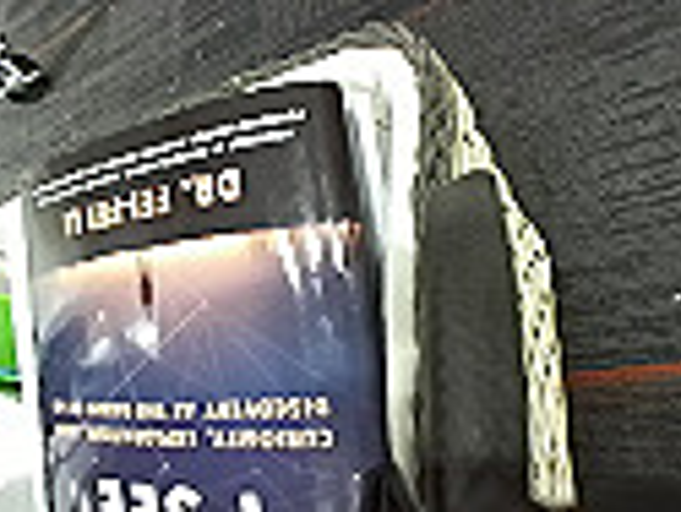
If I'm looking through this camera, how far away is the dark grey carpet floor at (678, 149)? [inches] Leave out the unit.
11.7

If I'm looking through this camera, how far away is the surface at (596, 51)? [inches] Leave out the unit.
13.3

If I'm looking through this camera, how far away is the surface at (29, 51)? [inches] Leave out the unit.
33.8

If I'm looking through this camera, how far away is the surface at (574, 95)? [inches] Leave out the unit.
13.3

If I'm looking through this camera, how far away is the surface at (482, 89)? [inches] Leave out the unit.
14.9

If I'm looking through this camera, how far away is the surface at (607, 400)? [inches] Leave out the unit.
11.3

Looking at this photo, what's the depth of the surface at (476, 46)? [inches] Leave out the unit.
15.3

